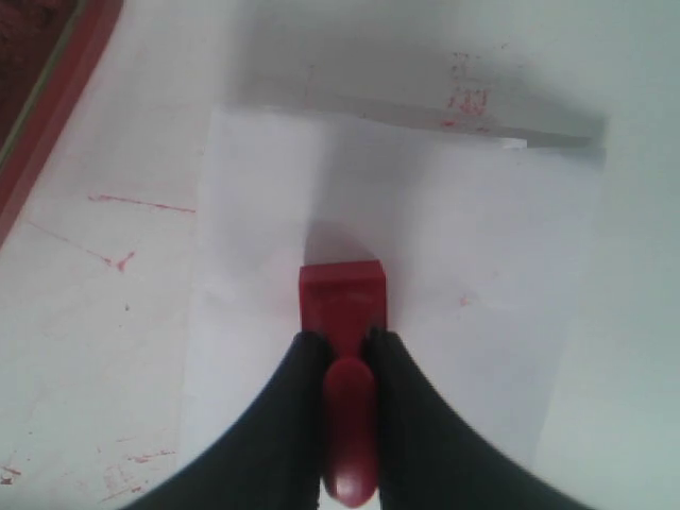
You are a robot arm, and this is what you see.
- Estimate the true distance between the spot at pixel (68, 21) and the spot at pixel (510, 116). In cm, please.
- About 12.2 centimeters.
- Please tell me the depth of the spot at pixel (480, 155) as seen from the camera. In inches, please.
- About 6.1 inches.
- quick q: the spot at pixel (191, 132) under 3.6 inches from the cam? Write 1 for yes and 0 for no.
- 0
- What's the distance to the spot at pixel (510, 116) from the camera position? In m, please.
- About 0.152 meters.
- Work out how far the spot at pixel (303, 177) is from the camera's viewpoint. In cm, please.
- About 15.4 centimeters.
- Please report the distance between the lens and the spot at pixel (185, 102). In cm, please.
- About 15.1 centimeters.
